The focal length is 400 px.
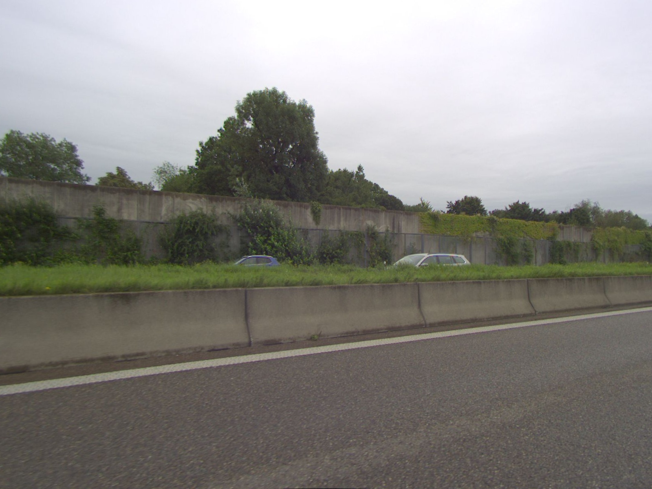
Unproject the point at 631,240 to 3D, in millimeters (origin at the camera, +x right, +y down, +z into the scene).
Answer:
(51251, -639, 67218)

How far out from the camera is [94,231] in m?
27.2

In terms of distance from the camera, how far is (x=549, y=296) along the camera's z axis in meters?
10.0

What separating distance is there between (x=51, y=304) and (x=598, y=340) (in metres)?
7.97

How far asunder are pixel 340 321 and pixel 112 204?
26.7 meters

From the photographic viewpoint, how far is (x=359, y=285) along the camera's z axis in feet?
23.6

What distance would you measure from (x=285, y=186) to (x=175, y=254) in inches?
504

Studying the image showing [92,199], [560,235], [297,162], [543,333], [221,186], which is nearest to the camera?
[543,333]

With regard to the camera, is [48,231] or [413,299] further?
[48,231]

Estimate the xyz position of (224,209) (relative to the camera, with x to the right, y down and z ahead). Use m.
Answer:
(-8.21, -2.75, 32.57)

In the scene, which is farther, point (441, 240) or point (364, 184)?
point (364, 184)

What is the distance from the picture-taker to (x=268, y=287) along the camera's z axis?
250 inches

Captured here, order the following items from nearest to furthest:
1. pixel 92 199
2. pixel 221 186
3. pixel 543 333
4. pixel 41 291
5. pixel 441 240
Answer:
pixel 41 291 → pixel 543 333 → pixel 92 199 → pixel 441 240 → pixel 221 186

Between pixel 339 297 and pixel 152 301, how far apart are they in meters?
3.02

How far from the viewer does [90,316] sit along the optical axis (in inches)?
199

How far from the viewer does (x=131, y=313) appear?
5.28 metres

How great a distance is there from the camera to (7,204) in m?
25.0

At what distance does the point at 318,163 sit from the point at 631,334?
1466 inches

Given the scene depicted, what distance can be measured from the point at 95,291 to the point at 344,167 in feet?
148

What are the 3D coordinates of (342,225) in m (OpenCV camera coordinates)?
(1.60, -1.76, 37.97)

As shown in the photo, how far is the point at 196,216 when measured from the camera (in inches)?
1183

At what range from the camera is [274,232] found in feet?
109
